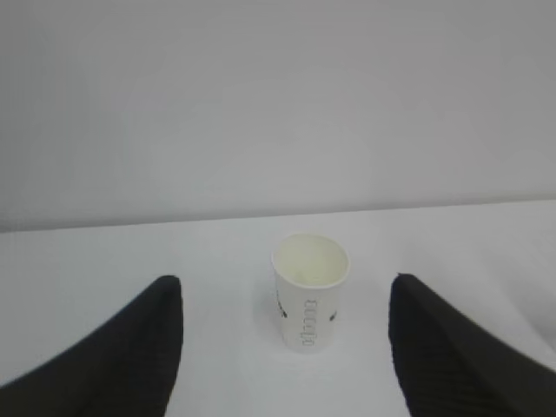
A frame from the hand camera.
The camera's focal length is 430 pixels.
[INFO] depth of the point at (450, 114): 668 millimeters.
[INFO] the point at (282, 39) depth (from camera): 574 millimeters.
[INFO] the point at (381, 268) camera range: 613 millimeters.
